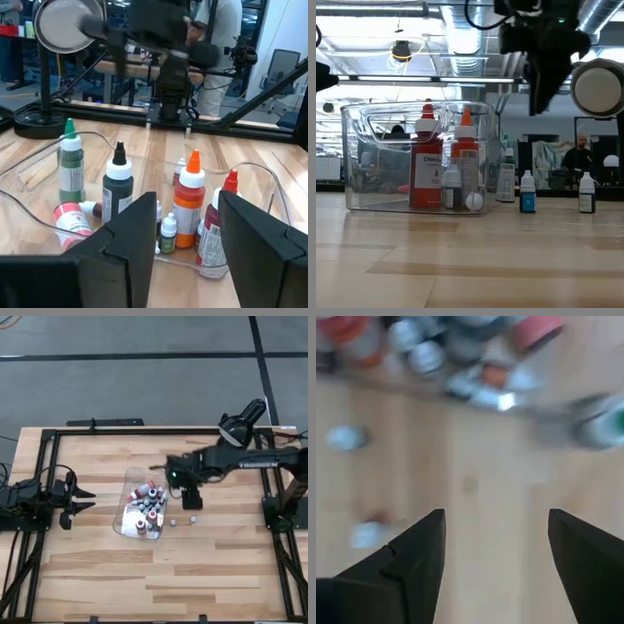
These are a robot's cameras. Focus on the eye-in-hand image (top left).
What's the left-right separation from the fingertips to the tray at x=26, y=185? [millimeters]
227 to the left

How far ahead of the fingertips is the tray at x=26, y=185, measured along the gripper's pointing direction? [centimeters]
29.0

